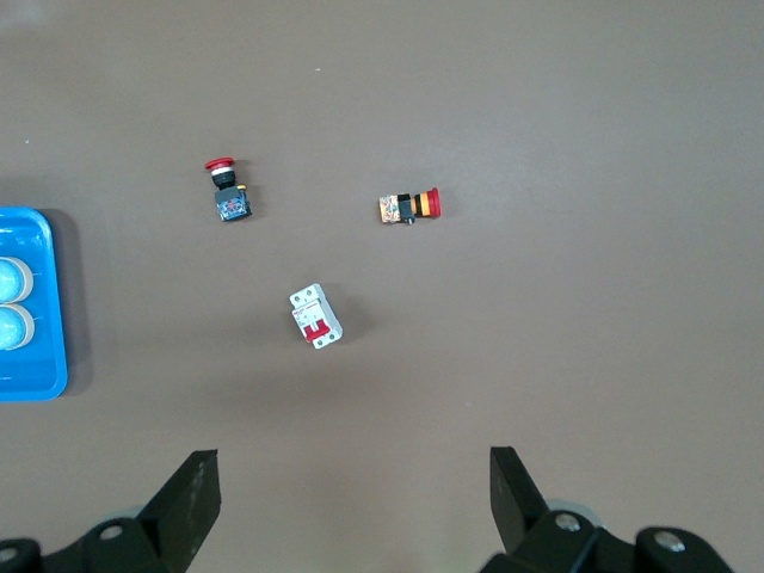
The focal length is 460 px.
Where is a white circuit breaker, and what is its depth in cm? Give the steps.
Position in the image: (316, 321)
Endpoints: (301, 290), (328, 343)
Apparent span = √((328 − 301)² + (343 − 290)²) = 59 px
True span ≈ 7.6 cm
Depth = focal length × true span ÷ apparent span = 460 × 7.6 ÷ 59 = 59.3 cm
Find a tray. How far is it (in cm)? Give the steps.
Position in the image: (32, 369)
Endpoints: (34, 210), (34, 400)
Apparent span = 400 − 210 = 190 px
True span ≈ 25.8 cm
Depth = focal length × true span ÷ apparent span = 460 × 25.8 ÷ 190 = 62.5 cm
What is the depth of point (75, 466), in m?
0.67
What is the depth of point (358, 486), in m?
0.66
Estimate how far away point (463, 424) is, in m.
0.65
